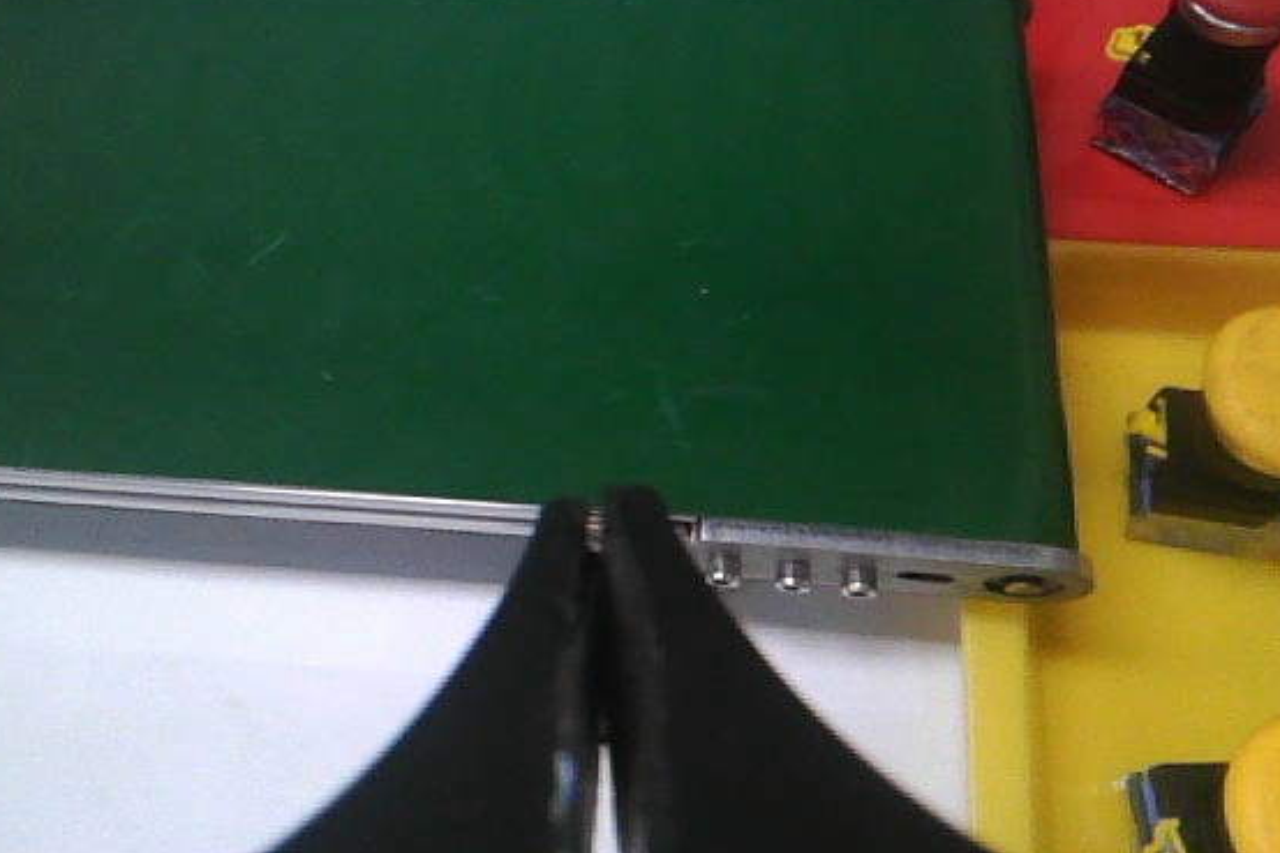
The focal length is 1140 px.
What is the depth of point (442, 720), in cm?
7.5
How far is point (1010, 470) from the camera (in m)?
0.24
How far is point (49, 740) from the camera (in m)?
0.30
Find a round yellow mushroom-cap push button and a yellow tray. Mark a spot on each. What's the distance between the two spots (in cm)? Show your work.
Round yellow mushroom-cap push button: pixel (1274, 359), depth ~ 23.7 cm
Yellow tray: pixel (1161, 669), depth ~ 28.1 cm
Gap across the image ~ 7.9 cm
Depth gap = 28.1 - 23.7 = 4.4 cm
Distance = sqrt(gap across the image**2 + depth gap**2) = sqrt(7.9**2 + 4.4**2) = 9.0 cm
